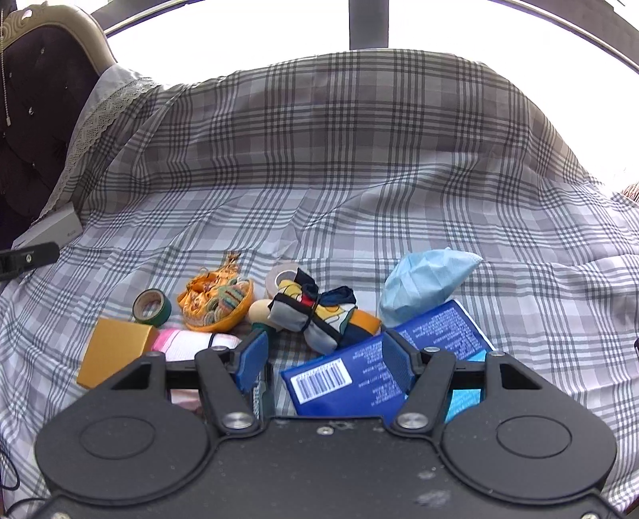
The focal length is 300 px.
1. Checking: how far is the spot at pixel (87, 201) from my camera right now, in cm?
Roughly 46.2 centimeters from the viewpoint.
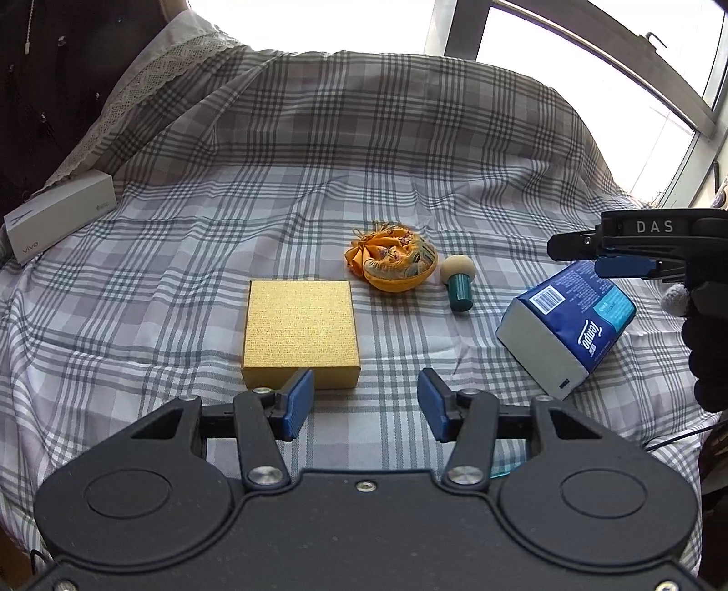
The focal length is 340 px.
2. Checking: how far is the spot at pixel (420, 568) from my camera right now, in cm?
Roughly 3.7 centimeters from the viewpoint.
